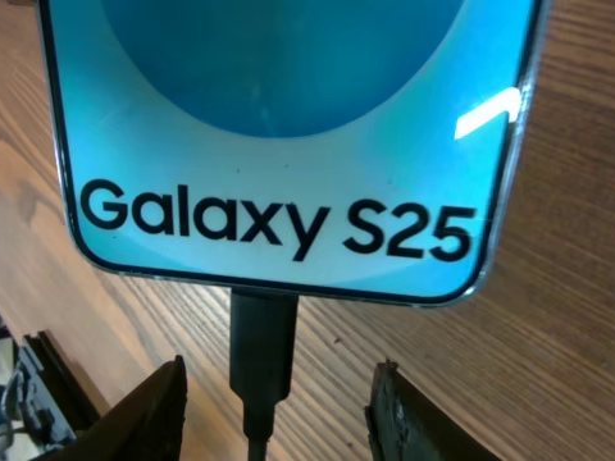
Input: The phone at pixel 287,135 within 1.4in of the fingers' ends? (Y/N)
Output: N
